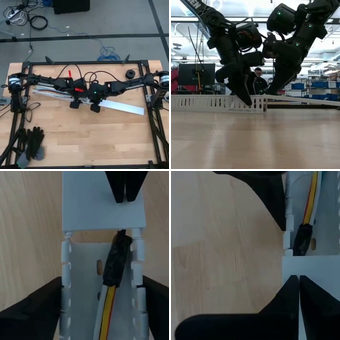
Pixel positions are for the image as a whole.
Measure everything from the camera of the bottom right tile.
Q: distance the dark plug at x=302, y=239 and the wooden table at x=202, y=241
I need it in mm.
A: 127 mm
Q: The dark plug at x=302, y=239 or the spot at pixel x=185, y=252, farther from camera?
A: The spot at pixel x=185, y=252
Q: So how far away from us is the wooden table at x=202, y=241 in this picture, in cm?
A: 19.6 cm
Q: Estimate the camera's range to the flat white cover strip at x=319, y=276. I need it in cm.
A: 9.8 cm
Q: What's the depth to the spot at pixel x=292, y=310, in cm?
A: 5.9 cm
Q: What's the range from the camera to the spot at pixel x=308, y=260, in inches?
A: 3.9 in
